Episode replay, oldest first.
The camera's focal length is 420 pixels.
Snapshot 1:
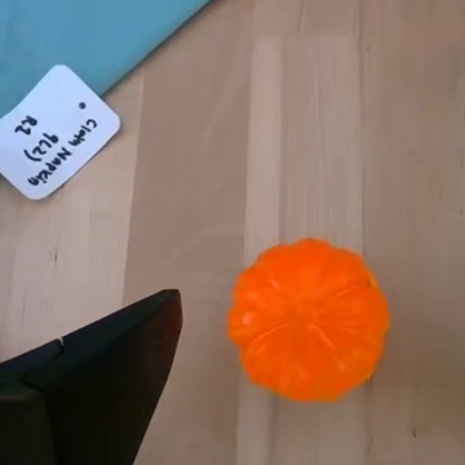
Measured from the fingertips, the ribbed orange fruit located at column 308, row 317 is 1.1 cm away.
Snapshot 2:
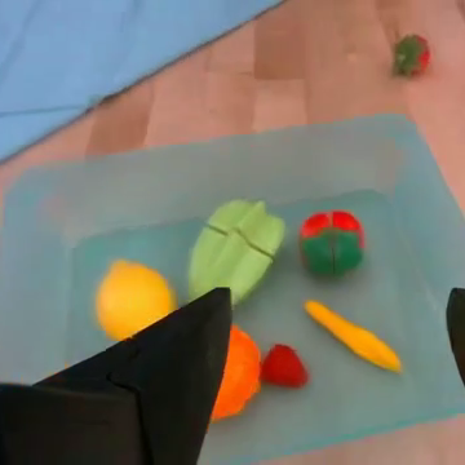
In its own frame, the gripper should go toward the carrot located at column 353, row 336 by 2.4 cm right and 8.6 cm down.
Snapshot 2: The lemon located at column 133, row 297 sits 15.4 cm from the gripper's fingertips.
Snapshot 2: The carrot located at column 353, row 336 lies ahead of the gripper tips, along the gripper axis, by 11.8 cm.
